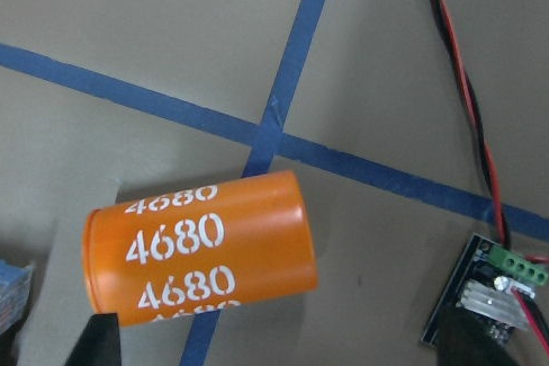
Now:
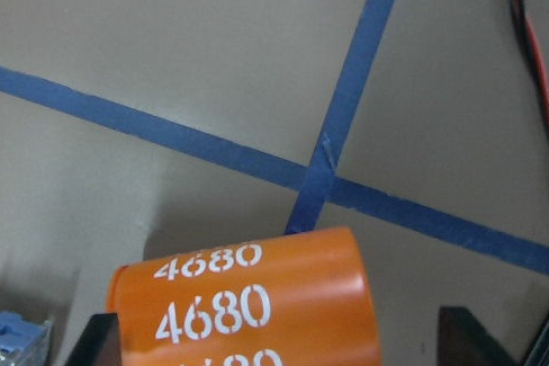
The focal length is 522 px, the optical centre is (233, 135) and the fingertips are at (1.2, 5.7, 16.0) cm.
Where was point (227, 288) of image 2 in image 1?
[187, 217]
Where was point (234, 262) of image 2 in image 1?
[194, 198]
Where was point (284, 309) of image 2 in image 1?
[235, 232]
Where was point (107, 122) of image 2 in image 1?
[83, 87]
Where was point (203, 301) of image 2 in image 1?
[167, 228]
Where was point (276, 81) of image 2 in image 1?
[231, 51]
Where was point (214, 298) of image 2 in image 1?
[176, 226]
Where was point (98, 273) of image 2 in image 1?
[75, 222]
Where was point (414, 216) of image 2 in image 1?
[350, 166]
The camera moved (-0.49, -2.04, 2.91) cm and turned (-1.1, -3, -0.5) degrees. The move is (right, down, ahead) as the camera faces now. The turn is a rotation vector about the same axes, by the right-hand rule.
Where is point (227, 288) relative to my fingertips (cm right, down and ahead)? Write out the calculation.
Match in image 1: (187, 217)
Lens distortion: small
Corrected for the turn = (187, 217) rotated by (1.1, 3, 0.5) degrees = (214, 206)
Parallax in y = 206 - 288 = -82 px
Pixels from centre = 206 - 135 = 71 px
Depth = (focal length · move down - pixels from centre · move ahead) / parallax = (522 · (-2.04) - 71 · 2.91) / (-82) = (-1064.88 - 206.61) / (-82) = -1271.49 / (-82) = 15.5 cm
Right of the camera = (x - centre x) · depth / focal length = (227 - 233) · 15.5 / 522 = -0.2 cm
Down from the camera = (y - centre y) · depth / focal length = (288 - 135) · 15.5 / 522 = 4.5 cm
Offset = (right, down, depth) - fingertips = (-0.2, 4.5, 15.5) - (1.2, 5.7, 16.0) = (-1.4, -1.2, -0.5) cm
Between the fingers? maybe
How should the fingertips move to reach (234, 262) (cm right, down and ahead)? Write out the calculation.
Match in image 1: (194, 198)
Lens distortion: small
Corrected for the turn = (194, 198) rotated by (1.1, 3, 0.5) degrees = (221, 187)
Parallax in y = 187 - 262 = -75 px
Pixels from centre = 187 - 135 = 52 px
Depth = (focal length · move down - pixels from centre · move ahead) / parallax = (522 · (-2.04) - 52 · 2.91) / (-75) = (-1064.88 - 151.32) / (-75) = -1216.2 / (-75) = 16.2 cm
Right of the camera = (x - centre x) · depth / focal length = (234 - 233) · 16.2 / 522 = 0.0 cm
Down from the camera = (y - centre y) · depth / focal length = (262 - 135) · 16.2 / 522 = 3.9 cm
Offset = (right, down, depth) - fingertips = (0.0, 3.9, 16.2) - (1.2, 5.7, 16.0) = (-1.2, -1.8, 0.2) cm
Between the fingers? no
